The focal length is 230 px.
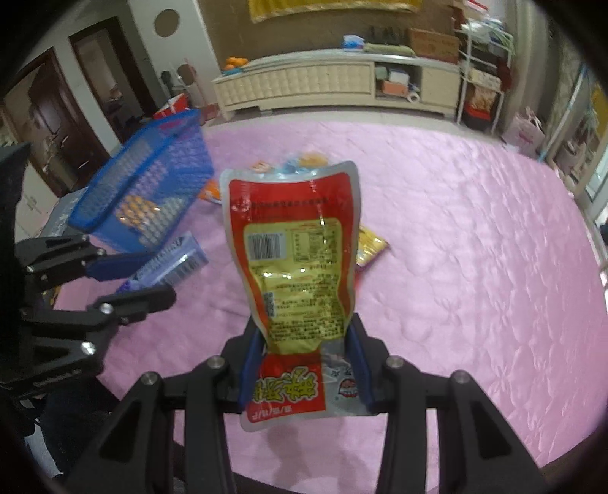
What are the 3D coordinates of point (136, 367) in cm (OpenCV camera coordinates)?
(-22.0, 14.3, 21.9)

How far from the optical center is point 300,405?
0.328 feet

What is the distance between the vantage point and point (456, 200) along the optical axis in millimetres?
280

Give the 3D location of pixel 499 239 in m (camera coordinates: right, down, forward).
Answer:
(0.265, -0.025, 0.235)

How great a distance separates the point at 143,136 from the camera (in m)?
0.34

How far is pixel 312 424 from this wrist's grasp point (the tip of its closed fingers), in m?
0.12

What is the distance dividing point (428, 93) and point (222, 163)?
4.797 ft

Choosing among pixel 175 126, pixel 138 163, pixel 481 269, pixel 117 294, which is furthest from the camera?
pixel 138 163

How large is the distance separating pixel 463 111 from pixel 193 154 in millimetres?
1660

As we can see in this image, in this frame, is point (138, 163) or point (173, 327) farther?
point (138, 163)

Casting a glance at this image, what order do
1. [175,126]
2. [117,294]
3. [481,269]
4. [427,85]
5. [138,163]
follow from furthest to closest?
[427,85]
[138,163]
[175,126]
[481,269]
[117,294]

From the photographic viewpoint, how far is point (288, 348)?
0.352 ft

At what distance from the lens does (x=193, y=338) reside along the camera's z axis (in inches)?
9.24

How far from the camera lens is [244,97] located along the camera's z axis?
1342 millimetres

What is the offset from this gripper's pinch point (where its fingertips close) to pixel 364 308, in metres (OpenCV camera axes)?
(0.059, 0.015, 0.099)

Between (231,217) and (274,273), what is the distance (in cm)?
3.3

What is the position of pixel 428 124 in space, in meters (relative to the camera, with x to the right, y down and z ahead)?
(0.772, -0.838, 1.137)

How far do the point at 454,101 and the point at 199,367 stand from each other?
5.847ft

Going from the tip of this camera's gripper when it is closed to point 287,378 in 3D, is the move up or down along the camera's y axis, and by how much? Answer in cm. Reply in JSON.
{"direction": "down", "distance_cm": 2.3}

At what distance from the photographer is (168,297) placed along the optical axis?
0.412 ft

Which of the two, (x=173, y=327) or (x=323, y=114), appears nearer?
(x=173, y=327)

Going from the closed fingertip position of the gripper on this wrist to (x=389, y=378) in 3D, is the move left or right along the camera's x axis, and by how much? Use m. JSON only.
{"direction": "right", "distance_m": 0.029}

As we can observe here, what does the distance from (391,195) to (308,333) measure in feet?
0.85

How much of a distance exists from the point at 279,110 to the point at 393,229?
158.0 cm

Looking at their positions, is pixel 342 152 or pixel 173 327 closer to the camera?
pixel 173 327

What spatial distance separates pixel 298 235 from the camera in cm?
10.9

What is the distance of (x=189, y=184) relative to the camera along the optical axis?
331 mm
